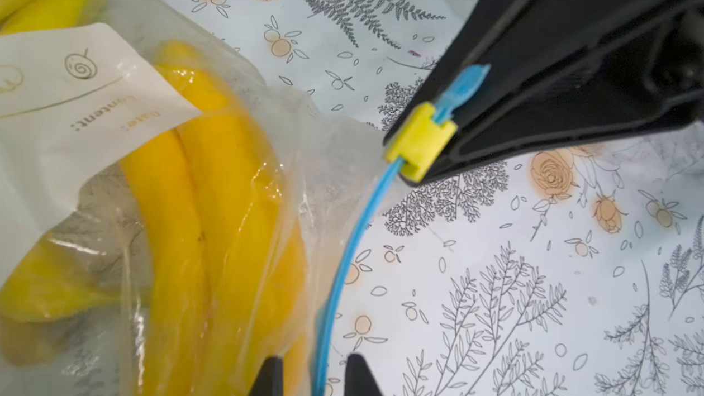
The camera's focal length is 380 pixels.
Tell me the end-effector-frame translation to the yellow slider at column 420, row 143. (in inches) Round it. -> 1in right, then 2in up, then 0in forward
